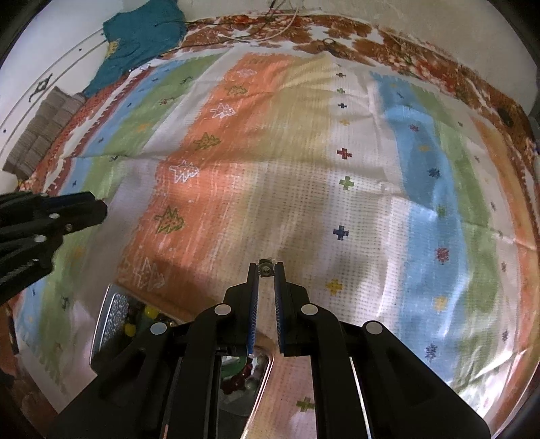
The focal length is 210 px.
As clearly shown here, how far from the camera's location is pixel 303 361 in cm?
15.2

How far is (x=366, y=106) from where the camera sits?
0.291 meters

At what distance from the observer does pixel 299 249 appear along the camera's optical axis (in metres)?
0.202

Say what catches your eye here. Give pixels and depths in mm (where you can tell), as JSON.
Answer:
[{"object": "jewelry box", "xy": [111, 317], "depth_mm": 127}, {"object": "striped grey fabric", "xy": [41, 135]}]

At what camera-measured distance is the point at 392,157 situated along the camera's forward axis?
241 mm

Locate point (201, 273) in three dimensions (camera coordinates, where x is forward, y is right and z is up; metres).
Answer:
(0.198, -0.068, -0.052)

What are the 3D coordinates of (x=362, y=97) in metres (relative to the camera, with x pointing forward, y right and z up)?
(0.303, 0.170, 0.226)

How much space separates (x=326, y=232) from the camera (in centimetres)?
20.7

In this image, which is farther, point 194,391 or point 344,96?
point 344,96

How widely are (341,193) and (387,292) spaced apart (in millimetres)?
117

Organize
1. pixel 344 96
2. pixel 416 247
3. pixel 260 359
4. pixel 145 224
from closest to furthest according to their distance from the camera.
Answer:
pixel 260 359
pixel 416 247
pixel 145 224
pixel 344 96

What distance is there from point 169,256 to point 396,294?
241 millimetres

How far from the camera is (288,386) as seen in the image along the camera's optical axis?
5.52 inches

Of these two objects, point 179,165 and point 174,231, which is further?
point 179,165

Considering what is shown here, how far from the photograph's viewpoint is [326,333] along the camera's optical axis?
0.211 feet

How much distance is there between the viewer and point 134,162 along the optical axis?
9.51 inches

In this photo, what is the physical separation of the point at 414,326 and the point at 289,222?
0.588 ft

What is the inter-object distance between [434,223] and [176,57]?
0.758 meters
